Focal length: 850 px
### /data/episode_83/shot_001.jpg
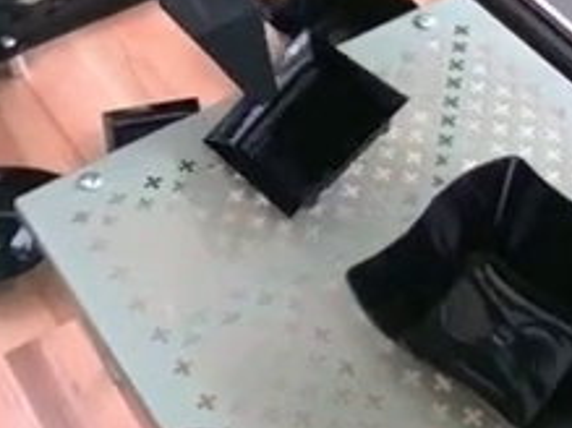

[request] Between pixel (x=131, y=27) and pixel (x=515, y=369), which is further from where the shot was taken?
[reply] Pixel (x=131, y=27)
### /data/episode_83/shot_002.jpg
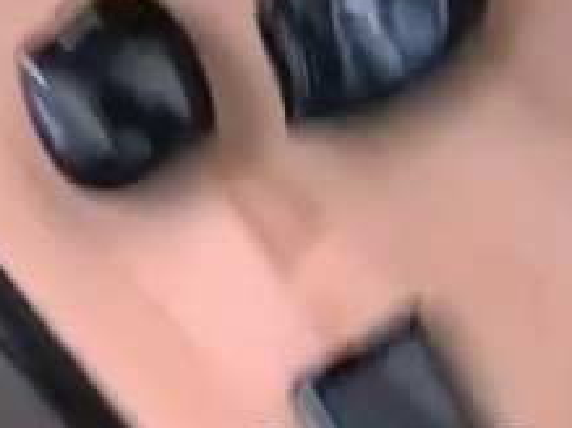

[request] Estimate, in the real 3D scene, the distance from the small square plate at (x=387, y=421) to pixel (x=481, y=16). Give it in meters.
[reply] 0.151 m
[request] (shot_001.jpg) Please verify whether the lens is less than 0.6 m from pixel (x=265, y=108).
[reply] Yes
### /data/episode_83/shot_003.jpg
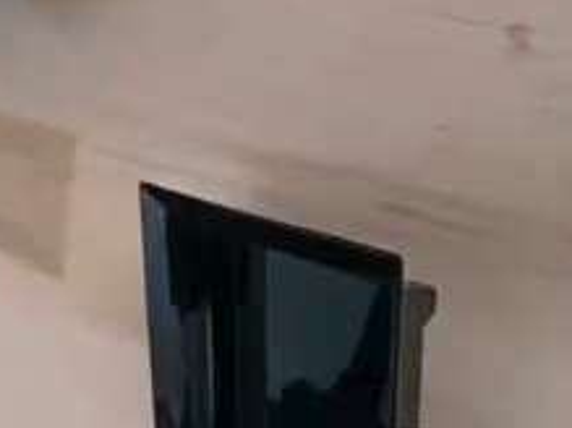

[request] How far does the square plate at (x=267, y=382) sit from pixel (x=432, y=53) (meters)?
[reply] 0.059 m
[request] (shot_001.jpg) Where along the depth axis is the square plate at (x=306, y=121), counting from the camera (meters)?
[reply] 0.341 m
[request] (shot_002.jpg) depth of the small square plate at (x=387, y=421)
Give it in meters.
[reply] 0.313 m
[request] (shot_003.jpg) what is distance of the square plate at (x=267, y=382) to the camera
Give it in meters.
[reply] 0.134 m
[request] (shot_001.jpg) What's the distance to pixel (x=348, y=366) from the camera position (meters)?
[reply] 0.294 m
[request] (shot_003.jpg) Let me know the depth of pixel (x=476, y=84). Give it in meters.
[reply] 0.136 m
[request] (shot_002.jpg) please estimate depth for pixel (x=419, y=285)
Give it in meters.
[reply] 0.321 m
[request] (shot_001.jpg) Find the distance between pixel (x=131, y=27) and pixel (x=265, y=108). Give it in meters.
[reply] 0.318 m
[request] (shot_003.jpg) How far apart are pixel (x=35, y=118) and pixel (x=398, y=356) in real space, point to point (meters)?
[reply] 0.097 m
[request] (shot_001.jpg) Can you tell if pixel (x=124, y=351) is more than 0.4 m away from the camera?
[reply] No
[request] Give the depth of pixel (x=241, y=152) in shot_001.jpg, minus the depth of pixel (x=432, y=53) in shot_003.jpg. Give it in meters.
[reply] 0.200 m
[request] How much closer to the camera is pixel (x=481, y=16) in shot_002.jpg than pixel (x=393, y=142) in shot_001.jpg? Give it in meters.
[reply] 0.050 m
